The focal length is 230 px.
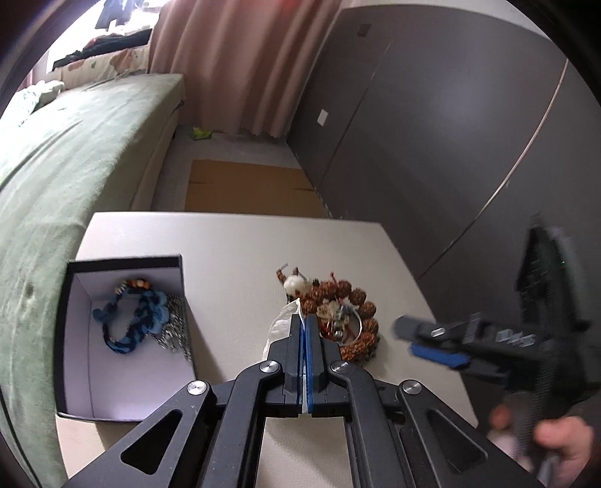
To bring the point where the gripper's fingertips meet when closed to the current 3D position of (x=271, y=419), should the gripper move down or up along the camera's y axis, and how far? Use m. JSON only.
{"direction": "down", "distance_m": 0.091}

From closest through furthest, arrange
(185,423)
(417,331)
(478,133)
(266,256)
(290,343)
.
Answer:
(185,423)
(290,343)
(417,331)
(266,256)
(478,133)

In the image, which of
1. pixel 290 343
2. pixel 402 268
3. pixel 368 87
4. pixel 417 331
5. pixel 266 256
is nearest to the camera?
pixel 290 343

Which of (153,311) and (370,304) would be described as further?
(370,304)

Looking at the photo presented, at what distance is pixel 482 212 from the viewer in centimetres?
46.2

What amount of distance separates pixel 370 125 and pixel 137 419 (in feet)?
3.486

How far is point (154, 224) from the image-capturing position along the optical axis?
227 mm

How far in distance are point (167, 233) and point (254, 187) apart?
3.025 feet

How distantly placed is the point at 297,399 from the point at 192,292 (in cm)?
16.8

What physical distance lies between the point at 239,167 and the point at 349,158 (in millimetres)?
597

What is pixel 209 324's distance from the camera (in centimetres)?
18.6

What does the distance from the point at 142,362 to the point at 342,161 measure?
1.071 meters

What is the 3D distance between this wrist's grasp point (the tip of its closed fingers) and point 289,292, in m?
0.088

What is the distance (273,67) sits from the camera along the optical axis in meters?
1.034

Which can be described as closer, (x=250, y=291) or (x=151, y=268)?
(x=151, y=268)

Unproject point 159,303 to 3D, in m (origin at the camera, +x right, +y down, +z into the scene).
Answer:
(-0.111, 0.033, 0.154)

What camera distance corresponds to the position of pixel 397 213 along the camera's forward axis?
2.436 feet

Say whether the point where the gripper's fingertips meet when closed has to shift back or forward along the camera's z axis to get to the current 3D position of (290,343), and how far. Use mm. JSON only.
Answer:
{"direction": "back", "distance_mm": 37}

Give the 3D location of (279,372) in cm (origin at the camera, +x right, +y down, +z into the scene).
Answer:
(-0.8, 4.0, 7.5)

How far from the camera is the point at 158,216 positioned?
236 mm

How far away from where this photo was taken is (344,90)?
929mm

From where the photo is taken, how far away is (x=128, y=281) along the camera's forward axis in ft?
0.474

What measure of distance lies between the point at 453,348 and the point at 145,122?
2.437ft

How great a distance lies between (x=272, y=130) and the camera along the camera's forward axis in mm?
1414

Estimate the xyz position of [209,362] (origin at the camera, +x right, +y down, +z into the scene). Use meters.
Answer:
(-0.077, 0.083, 0.165)

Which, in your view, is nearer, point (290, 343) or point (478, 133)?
point (290, 343)

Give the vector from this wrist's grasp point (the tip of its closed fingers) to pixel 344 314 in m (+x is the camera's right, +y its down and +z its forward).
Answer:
(0.042, 0.019, 0.092)
